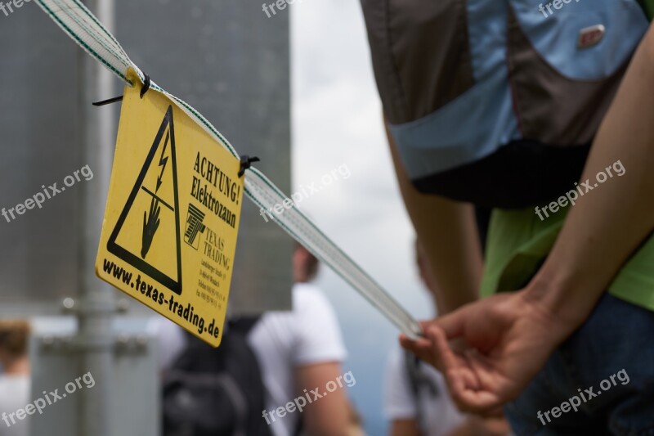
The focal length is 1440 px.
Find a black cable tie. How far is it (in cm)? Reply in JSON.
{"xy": [120, 97], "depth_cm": 112.7}
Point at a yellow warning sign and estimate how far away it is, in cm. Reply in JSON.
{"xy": [172, 216], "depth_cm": 116.2}
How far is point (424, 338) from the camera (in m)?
1.539
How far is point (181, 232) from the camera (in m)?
1.174
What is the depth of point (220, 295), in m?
1.225
